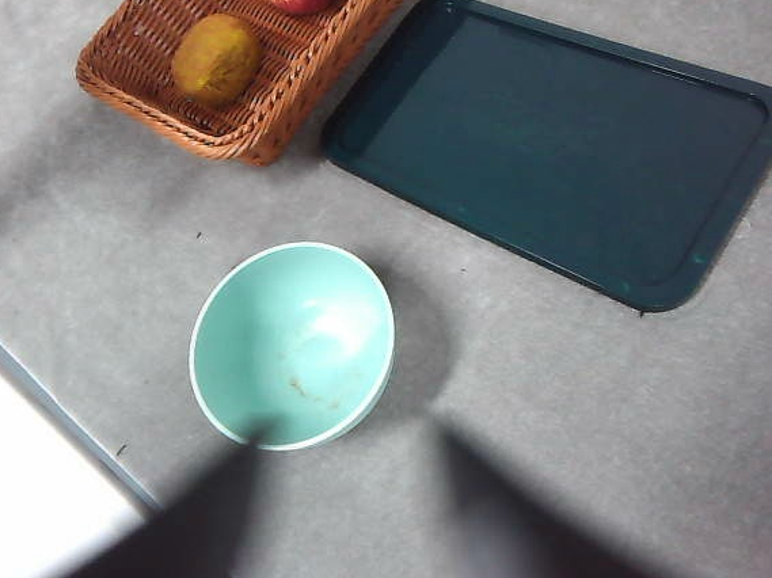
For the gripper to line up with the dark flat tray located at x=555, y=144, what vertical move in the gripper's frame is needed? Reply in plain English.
The vertical component of the dark flat tray located at x=555, y=144's offset from the gripper axis, in the wrist image, is 13 mm up.
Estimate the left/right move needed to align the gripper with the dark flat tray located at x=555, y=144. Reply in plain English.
With respect to the gripper tips, the lateral displacement of the dark flat tray located at x=555, y=144 is 133 mm right.
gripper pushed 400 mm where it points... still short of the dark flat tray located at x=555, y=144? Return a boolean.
False
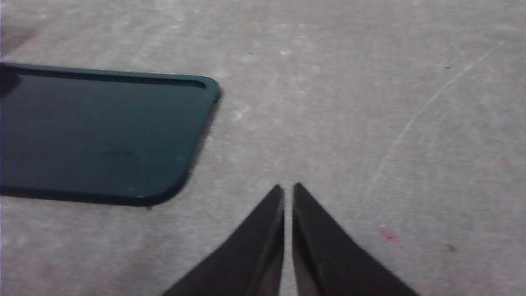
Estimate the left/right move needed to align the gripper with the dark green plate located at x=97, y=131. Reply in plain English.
With respect to the gripper tips, the lateral displacement of the dark green plate located at x=97, y=131 is 154 mm left.
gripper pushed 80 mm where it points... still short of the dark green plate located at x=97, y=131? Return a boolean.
True
